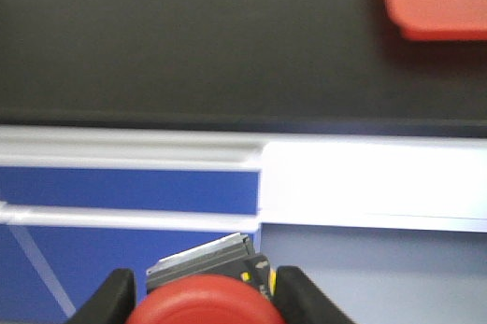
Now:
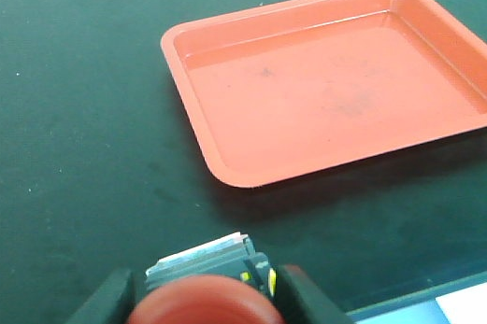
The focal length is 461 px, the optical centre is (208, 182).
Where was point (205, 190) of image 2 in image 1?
[389, 35]
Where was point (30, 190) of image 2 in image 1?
[259, 12]
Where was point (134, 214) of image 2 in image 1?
[331, 39]
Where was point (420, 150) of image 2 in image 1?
out of view
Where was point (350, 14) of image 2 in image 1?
out of view
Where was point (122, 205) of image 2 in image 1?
[324, 32]
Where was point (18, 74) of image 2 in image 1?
out of view
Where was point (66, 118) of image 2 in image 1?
out of view
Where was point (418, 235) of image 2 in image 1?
out of view
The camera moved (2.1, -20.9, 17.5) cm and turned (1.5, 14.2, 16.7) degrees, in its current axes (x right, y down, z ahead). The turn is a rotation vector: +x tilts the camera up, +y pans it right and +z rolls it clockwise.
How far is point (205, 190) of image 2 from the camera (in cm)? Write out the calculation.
Same point in image 1: (389, 35)
Lens distortion: small
Corrected for the turn = (389, 35) rotated by (-1.5, -14.2, -16.7) degrees = (223, 28)
Shift in y = 28 - 190 = -162 px
Pixels from centre = 28 - 182 = -154 px
Depth = (focal length · move down - pixels from centre · move ahead) / shift = (461 · (-20.9) - (-154) · 17.5) / (-162) = (-9634.9 - (-2695)) / (-162) = -6939.9 / (-162) = 42.8 cm
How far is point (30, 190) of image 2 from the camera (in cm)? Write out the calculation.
Same point in image 1: (259, 12)
Lens distortion: small
Corrected for the turn = (259, 12) rotated by (-1.5, -14.2, -16.7) degrees = (96, 32)
Shift in y = 32 - 190 = -158 px
Pixels from centre = 32 - 182 = -150 px
Depth = (focal length · move down - pixels from centre · move ahead) / shift = (461 · (-20.9) - (-150) · 17.5) / (-158) = (-9634.9 - (-2625)) / (-158) = -7009.9 / (-158) = 44.4 cm
